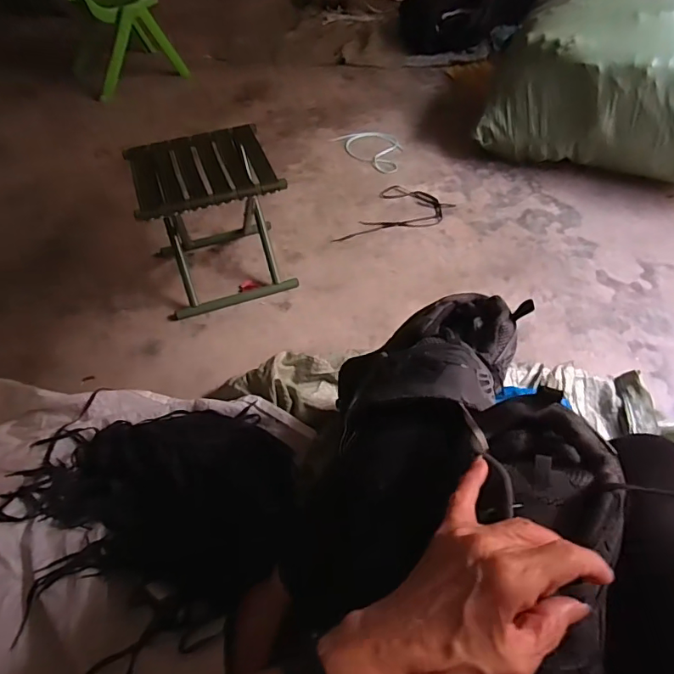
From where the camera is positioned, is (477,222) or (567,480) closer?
(567,480)

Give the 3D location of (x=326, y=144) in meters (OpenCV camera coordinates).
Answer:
(-0.038, -0.681, 1.742)

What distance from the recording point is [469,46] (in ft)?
7.409

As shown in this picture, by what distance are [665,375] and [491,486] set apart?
0.928 m

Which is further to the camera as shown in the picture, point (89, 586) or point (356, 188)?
point (356, 188)

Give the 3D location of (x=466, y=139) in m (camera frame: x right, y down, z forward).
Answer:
(0.443, -0.676, 1.693)

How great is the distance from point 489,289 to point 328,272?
41.6 cm

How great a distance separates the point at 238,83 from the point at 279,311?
1.301 meters

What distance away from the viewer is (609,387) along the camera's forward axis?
3.142 ft

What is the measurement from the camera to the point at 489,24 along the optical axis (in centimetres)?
223.7

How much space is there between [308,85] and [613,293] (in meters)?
1.489

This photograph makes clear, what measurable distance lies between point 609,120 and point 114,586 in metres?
1.594

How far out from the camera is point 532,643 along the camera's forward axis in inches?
10.43

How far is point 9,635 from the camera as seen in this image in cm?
74.0

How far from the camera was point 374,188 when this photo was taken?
152.2 cm

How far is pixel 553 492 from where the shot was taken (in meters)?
0.346

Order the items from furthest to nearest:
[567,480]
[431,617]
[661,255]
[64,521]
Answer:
[661,255] > [64,521] > [567,480] > [431,617]

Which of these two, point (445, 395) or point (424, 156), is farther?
point (424, 156)

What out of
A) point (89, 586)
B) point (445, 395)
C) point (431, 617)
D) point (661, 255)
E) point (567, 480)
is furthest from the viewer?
point (661, 255)

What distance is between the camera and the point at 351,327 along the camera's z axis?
1147 mm

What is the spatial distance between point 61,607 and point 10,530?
202 millimetres

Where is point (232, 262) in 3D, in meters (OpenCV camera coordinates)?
(-0.289, -0.205, 1.347)

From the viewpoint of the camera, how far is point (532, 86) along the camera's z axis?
141.4 cm
